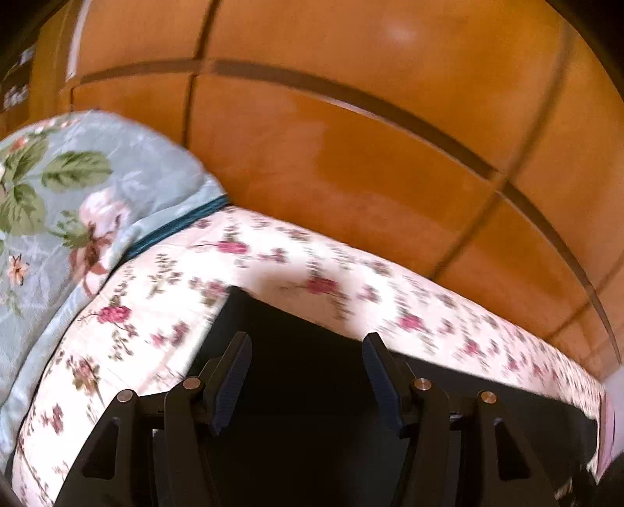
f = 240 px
Please identify which of point <364, 135> and point <417, 422> is nearest the camera. The nearer one is point <417, 422>.
How far back from the lens is point <151, 392> (mm)? That's 113 mm.
What depth does the camera see point <305, 184> at (mm)? It's 272 mm away.
Please report the distance between the lens and point <460, 106>. Measure in mm. Approximately 160 mm.
Estimate depth: point <272, 436>. Measure in mm. It's 120 mm away.
how far away is point <236, 314> from the camera in this shot
Measure in mm. Roughly 170 mm.
